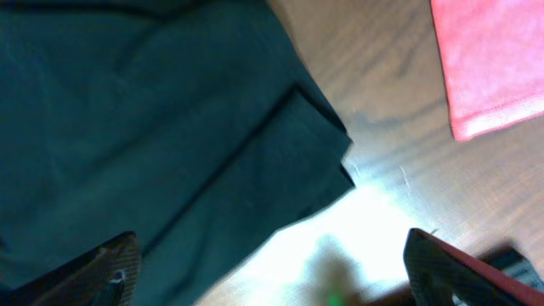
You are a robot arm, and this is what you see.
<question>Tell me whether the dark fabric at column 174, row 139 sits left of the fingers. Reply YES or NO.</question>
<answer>YES</answer>
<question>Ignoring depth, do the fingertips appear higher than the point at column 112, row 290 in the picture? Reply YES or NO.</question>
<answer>YES</answer>
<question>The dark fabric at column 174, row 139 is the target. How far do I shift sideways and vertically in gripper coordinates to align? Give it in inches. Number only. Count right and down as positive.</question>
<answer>[-3.5, 1.0]</answer>
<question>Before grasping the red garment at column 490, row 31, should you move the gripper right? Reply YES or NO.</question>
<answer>YES</answer>
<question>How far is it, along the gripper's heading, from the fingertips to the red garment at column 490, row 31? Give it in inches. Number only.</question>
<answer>6.5</answer>
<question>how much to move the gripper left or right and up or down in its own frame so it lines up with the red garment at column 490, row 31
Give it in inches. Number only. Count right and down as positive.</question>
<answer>[6.8, -2.7]</answer>
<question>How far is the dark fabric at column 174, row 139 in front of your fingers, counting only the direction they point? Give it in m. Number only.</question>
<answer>0.163</answer>
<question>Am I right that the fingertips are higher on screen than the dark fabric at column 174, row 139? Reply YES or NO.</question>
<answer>NO</answer>
